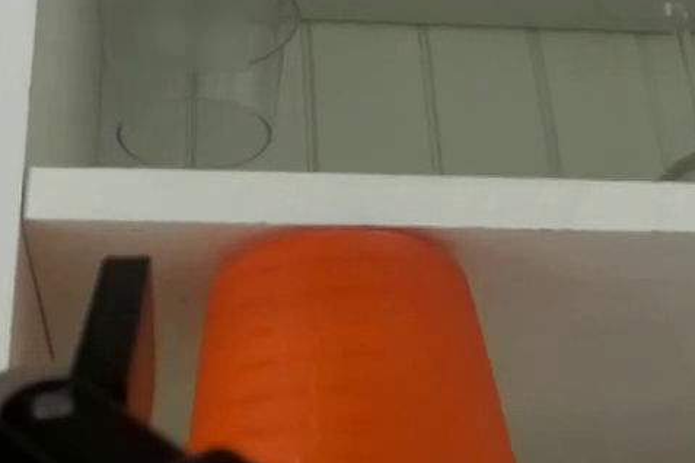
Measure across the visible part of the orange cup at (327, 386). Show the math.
Actual span ~ 6.1 cm
Endpoints: (192, 404), (492, 366)
Span in the image = sqrt((492 - 192)**2 + (404 - 366)**2) = 302 px
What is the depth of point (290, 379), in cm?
20.0
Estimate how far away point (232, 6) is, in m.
0.40
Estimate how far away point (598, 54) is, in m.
0.59
